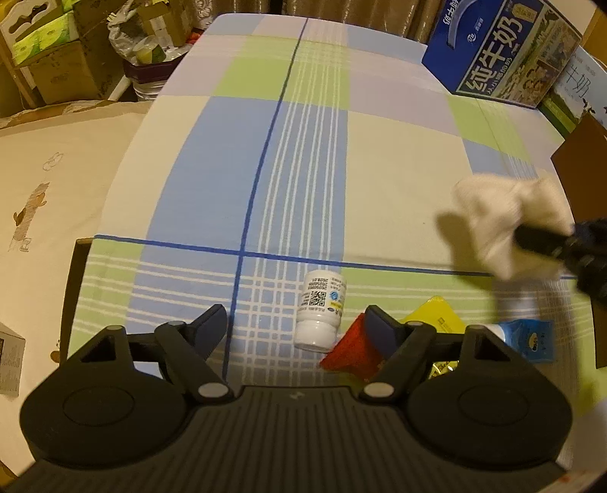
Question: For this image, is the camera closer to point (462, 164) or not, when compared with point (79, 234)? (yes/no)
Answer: Yes.

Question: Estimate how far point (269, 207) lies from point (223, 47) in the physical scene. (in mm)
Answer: ~277 mm.

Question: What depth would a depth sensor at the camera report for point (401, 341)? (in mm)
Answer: ~104 mm.

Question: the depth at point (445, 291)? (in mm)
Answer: ~199 mm.

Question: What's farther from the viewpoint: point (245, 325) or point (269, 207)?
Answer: Point (269, 207).

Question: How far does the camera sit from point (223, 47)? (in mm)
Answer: ~317 mm.

